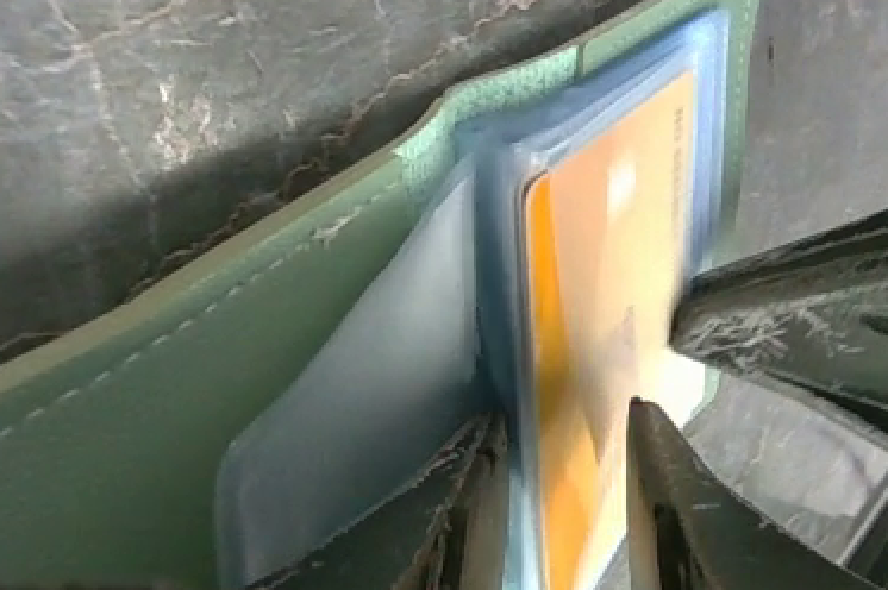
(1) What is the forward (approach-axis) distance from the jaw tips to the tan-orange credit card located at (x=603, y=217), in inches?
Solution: The tan-orange credit card located at (x=603, y=217): 0.9 inches.
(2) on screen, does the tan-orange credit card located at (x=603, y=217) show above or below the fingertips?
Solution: The tan-orange credit card located at (x=603, y=217) appears above the fingertips in the camera image.
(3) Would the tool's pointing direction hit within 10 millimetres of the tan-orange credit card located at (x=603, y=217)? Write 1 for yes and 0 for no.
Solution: 0
